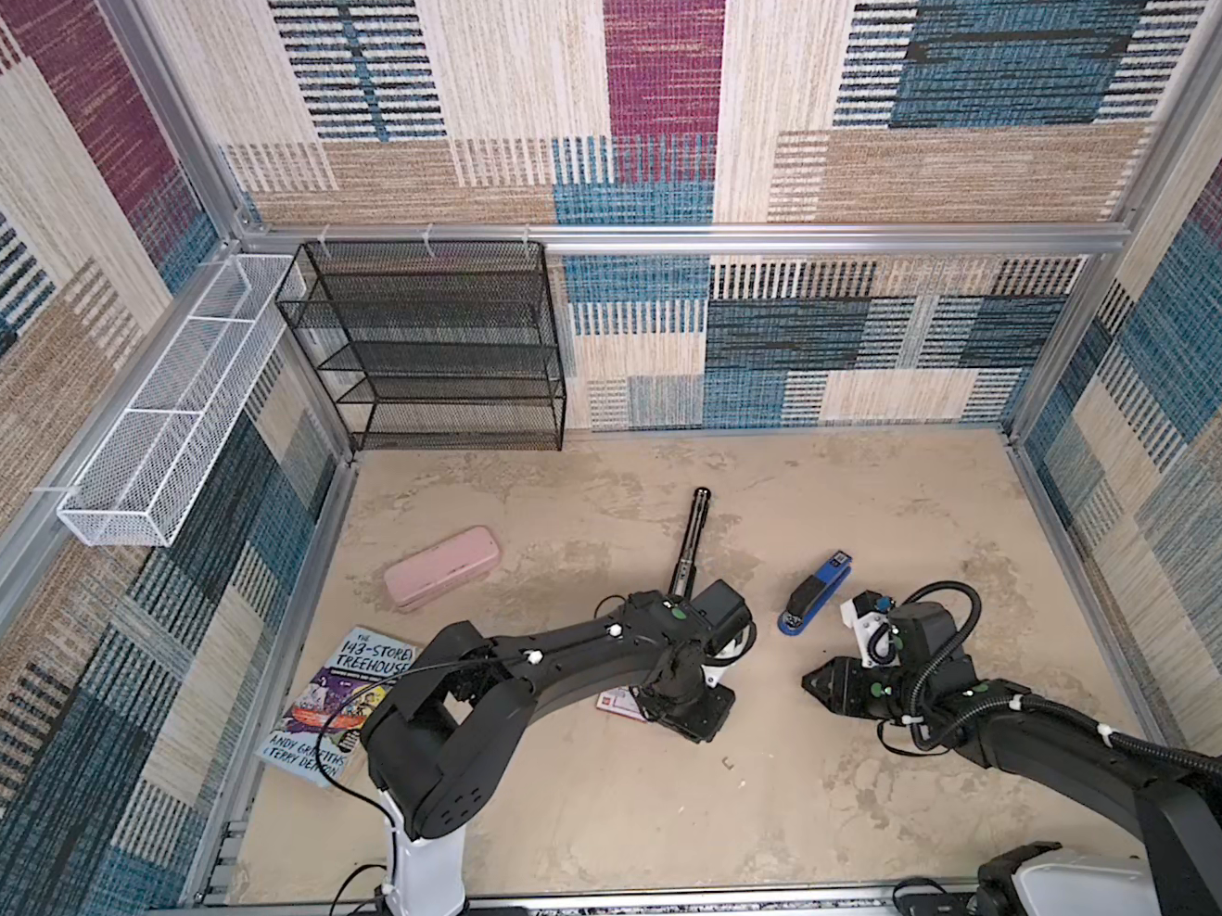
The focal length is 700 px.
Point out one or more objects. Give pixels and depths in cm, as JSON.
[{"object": "white wire basket", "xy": [143, 475], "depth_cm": 71.9}, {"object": "black mesh shelf rack", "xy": [425, 346], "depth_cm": 112.7}]
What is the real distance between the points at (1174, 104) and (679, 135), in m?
0.608
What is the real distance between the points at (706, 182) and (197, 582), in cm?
82.4
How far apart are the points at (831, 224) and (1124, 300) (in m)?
0.436
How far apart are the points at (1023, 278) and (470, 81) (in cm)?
82.8
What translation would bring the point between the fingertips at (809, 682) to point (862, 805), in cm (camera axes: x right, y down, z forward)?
5.1, 13.3, -5.7
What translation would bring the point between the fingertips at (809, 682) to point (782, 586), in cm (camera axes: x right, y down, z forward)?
-1.1, -10.7, 14.1
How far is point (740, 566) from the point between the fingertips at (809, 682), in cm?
22.3
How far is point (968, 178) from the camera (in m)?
0.941
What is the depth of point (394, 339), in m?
1.119
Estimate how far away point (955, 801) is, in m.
0.848
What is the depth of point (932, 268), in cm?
105.5
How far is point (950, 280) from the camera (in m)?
1.071
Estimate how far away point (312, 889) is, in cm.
78.2
